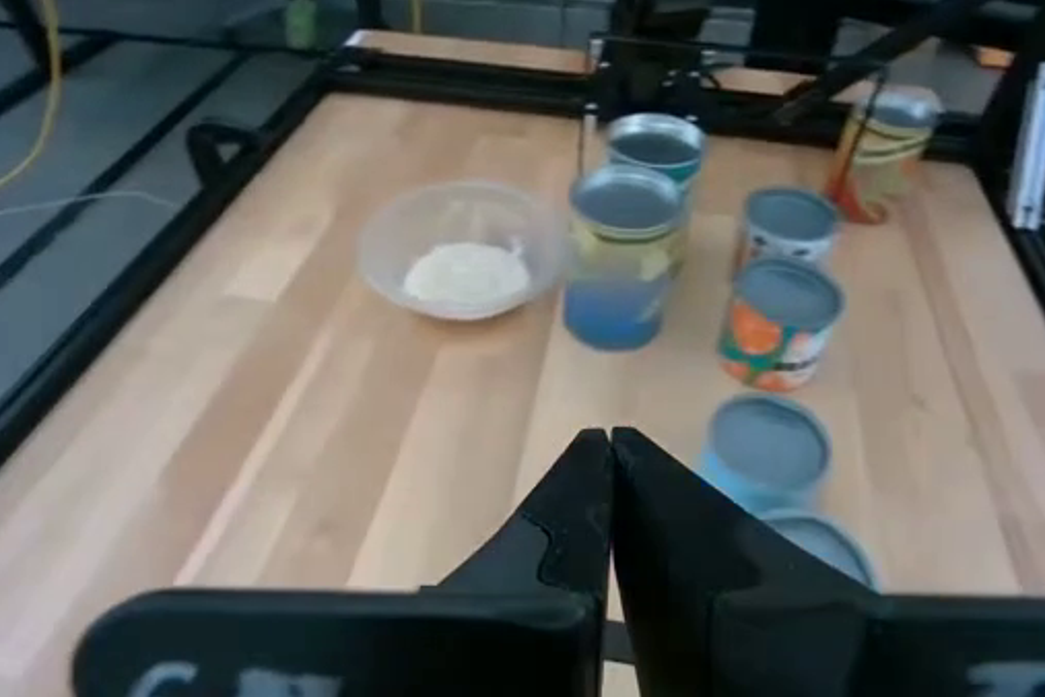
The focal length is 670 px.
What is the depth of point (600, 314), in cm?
42.0
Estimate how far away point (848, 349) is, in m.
0.507
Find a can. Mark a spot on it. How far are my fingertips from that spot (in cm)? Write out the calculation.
Where the fingertips would meet: pixel (603, 453), depth: about 11.0 cm
Can: pixel (786, 306), depth: about 39.8 cm
Ahead = object depth - fingertip depth = 39.8 - 11.0 = 28.8 cm
Right of the fingertips: about 13.6 cm
Down from the fingertips: about -3.7 cm
Total distance = sqrt(ahead^2 + right^2 + down^2) = sqrt(28.8^2 + 13.6^2 + (-3.7)^2) = 32.1 cm
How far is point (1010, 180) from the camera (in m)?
0.641
